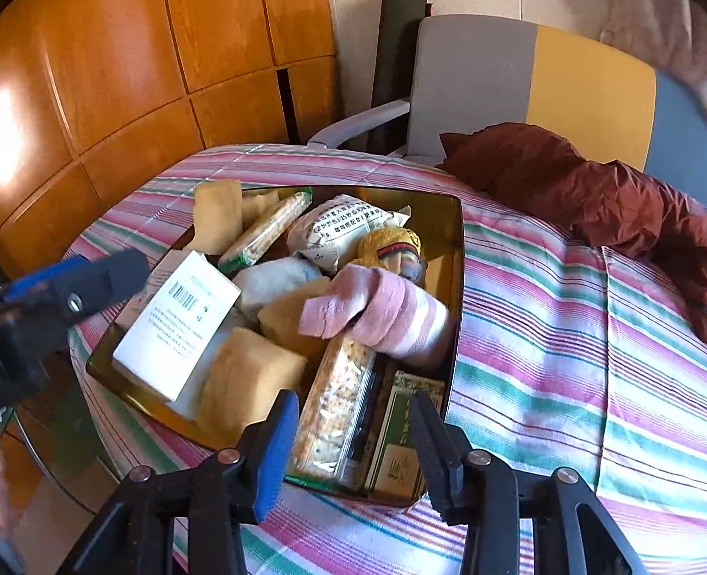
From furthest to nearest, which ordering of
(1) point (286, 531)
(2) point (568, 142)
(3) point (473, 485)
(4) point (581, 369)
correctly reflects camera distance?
(2) point (568, 142) → (4) point (581, 369) → (1) point (286, 531) → (3) point (473, 485)

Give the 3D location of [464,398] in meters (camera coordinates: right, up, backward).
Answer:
(0.077, -0.076, -0.192)

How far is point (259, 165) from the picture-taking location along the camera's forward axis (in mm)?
535

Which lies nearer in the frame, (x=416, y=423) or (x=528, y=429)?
(x=416, y=423)

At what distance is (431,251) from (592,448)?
23.8 cm

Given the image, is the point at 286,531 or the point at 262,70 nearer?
the point at 286,531

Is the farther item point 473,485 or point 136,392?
point 136,392

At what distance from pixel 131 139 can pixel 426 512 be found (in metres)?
0.969

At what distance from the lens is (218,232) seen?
0.902ft

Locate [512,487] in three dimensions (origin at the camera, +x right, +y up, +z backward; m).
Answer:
(0.040, -0.049, -0.056)

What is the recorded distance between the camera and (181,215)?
1.419ft

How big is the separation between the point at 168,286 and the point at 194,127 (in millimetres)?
831

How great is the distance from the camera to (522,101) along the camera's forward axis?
2.164ft

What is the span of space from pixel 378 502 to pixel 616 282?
34.2cm

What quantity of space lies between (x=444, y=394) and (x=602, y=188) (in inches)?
11.64

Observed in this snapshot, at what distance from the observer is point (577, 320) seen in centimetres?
22.9

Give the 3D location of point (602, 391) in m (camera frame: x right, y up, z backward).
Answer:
(0.203, -0.080, -0.176)

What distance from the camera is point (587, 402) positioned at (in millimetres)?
173

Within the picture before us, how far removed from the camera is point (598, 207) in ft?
0.838

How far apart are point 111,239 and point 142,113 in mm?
444

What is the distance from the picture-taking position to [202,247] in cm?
26.8

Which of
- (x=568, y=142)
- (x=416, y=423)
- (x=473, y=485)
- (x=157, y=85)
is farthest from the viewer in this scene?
(x=157, y=85)

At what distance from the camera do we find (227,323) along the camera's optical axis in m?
0.220
